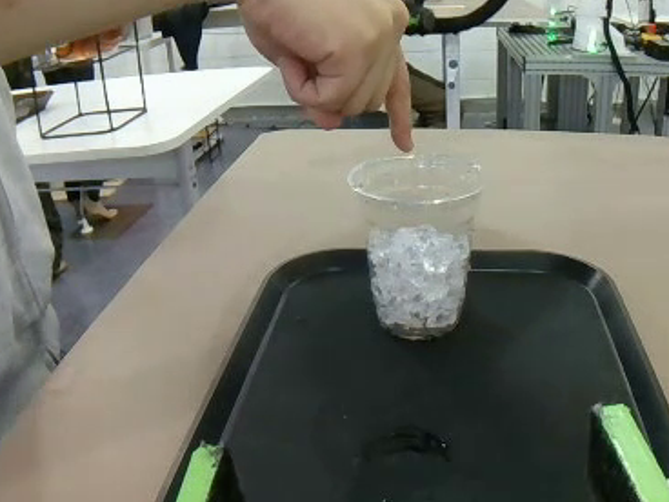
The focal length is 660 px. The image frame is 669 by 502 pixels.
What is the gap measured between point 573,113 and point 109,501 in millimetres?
2613

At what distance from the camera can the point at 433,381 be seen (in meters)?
0.401

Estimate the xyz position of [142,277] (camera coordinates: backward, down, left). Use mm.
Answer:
(-558, 23, 167)

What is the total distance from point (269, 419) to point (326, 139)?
55.4cm

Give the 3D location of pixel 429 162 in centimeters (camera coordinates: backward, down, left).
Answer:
(-45.3, -6.1, -6.6)

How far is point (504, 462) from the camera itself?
33.0cm

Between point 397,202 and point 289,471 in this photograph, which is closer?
point 289,471

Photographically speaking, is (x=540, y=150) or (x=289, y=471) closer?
(x=289, y=471)

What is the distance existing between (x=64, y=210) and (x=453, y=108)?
199.9 cm

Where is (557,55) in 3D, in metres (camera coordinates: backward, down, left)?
(-2.188, -0.701, -0.787)

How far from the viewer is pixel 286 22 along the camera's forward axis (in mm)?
326

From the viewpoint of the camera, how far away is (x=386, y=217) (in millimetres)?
396

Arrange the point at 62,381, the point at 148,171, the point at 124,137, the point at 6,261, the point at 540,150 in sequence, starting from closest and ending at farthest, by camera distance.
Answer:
the point at 62,381
the point at 6,261
the point at 540,150
the point at 124,137
the point at 148,171

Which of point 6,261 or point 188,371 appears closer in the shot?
point 188,371

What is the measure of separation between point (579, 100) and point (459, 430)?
97.64 inches

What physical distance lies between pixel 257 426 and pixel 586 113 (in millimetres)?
2514

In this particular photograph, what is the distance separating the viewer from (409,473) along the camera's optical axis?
1.086 feet

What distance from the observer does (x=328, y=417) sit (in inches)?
14.89

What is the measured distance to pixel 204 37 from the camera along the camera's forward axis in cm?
353.9

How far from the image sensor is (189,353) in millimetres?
448

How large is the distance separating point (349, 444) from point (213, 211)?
37.8cm

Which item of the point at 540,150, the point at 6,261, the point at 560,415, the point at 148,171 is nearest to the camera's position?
the point at 560,415

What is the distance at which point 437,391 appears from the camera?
39.1 centimetres
